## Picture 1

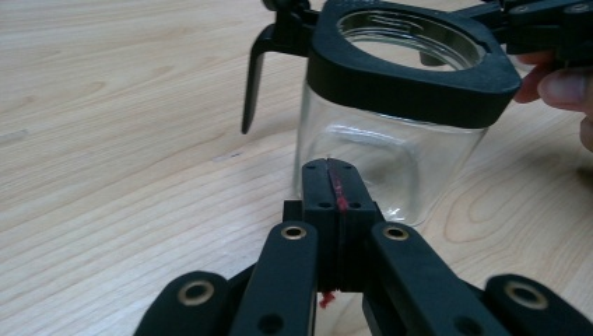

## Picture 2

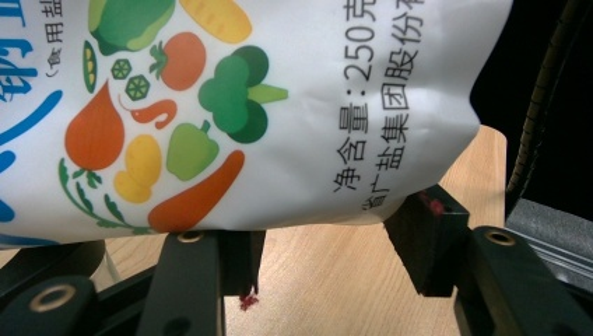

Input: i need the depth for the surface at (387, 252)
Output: 0.197 m
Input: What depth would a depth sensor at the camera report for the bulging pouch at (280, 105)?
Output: 0.058 m
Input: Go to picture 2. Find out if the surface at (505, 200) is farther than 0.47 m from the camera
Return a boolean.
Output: false
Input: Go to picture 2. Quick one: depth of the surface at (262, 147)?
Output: 0.060 m
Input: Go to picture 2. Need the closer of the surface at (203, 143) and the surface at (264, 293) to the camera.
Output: the surface at (203, 143)
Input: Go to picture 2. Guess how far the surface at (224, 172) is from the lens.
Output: 0.062 m
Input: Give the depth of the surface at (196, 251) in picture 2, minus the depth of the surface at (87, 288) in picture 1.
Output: -0.059 m
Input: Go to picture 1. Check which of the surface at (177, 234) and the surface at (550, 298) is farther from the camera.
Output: the surface at (177, 234)
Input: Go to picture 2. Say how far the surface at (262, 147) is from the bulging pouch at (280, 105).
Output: 0.009 m
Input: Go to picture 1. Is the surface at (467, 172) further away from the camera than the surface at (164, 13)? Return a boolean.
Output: false
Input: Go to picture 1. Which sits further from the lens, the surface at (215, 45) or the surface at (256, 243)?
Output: the surface at (215, 45)
